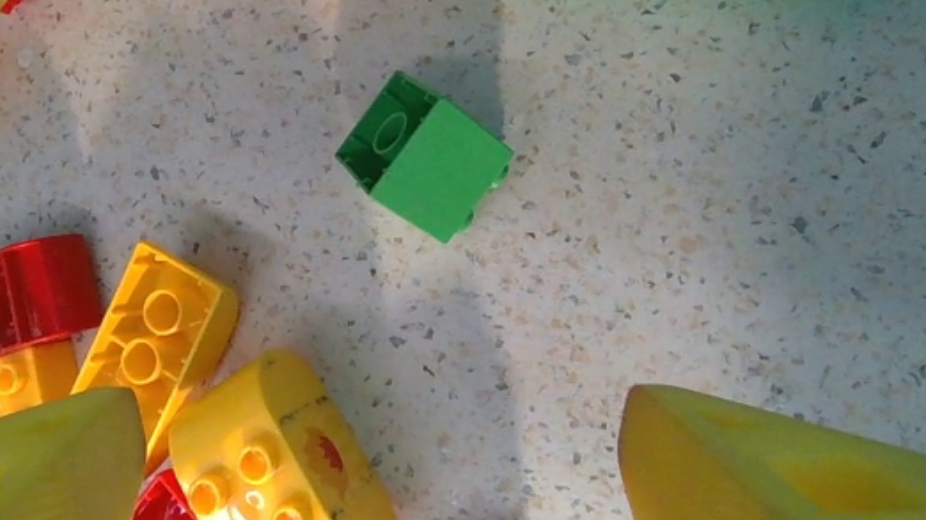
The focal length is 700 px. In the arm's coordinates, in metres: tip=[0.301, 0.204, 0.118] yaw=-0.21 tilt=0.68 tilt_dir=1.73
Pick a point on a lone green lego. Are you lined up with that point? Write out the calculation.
Lone green lego: pixel (424, 157)
Where the gripper would land, going straight down: (485, 348)
Gap right in the picture ~ -0.010 m
Gap up in the picture ~ 0.050 m
Picture right, in the arm's axes = (cos(yaw), sin(yaw)) = (cos(-0.21), sin(-0.21)) = (0.978, -0.208)
Picture up, in the arm's axes = (-sin(yaw), cos(yaw)) = (0.208, 0.978)
Move = gap right * picture right + gap up * picture up = -0.010 * (0.978, -0.208) + 0.050 * (0.208, 0.978) = (0.001, 0.051) m
Target = tip + move = (0.301, 0.204) + (0.001, 0.051) = (0.302, 0.255) m
Length of the move = sqrt(0.001**2 + 0.051**2) = 0.051 m
Lined up (within 0.02 m)? 0.051 >= 0.02, so no
